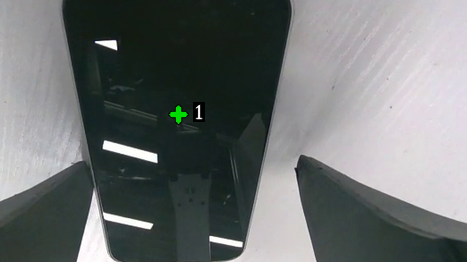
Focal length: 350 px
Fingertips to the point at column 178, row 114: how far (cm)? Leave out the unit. 3.0
